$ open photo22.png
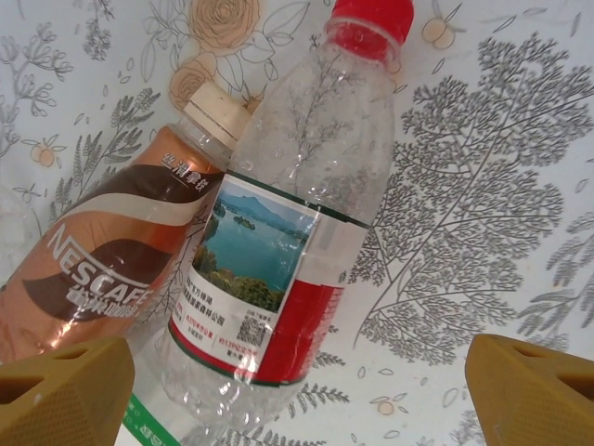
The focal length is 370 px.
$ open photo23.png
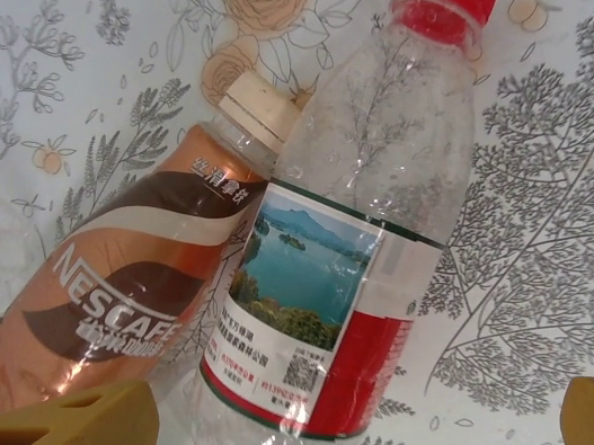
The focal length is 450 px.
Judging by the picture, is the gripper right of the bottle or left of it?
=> right
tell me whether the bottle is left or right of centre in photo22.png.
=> left
